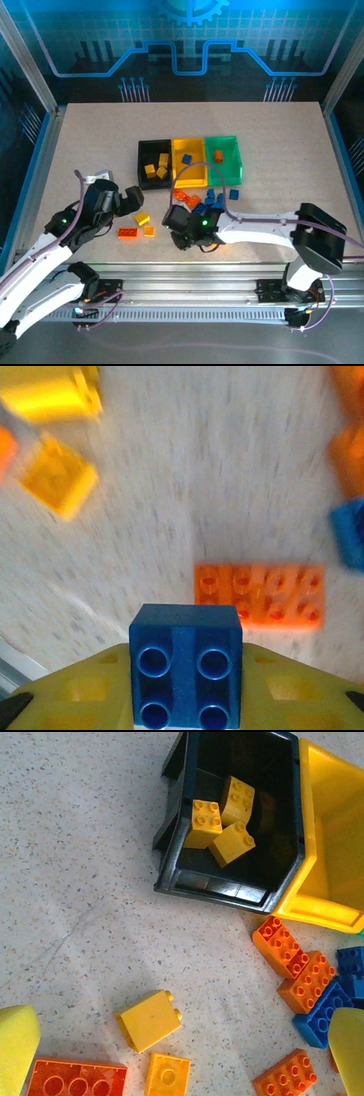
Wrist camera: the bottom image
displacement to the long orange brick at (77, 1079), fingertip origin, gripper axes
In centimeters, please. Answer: left 7.2, down 12.0, forward 5.8
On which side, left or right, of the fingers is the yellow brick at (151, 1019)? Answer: left
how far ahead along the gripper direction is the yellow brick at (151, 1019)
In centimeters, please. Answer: 9.3
